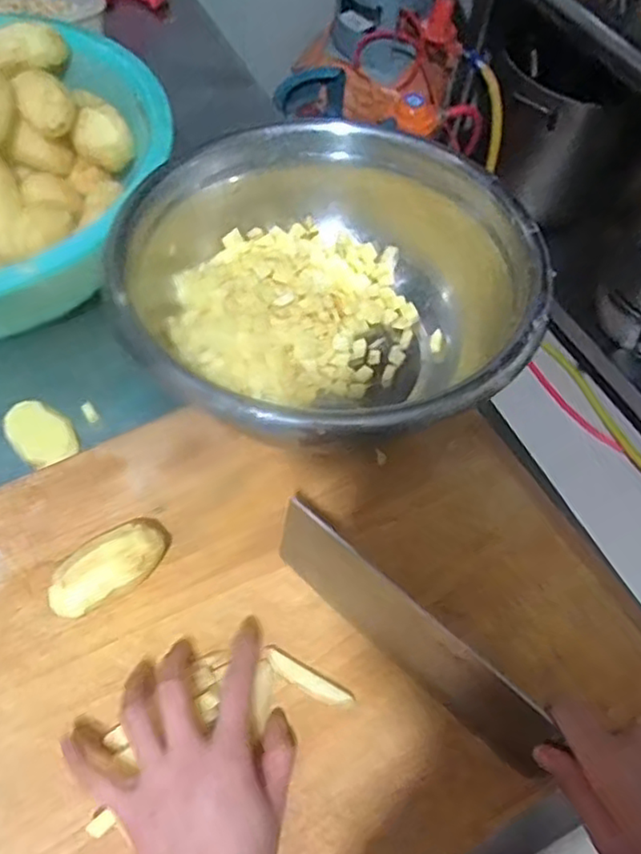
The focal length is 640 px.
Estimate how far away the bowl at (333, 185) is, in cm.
52.7
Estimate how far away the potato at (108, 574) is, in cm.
45.5
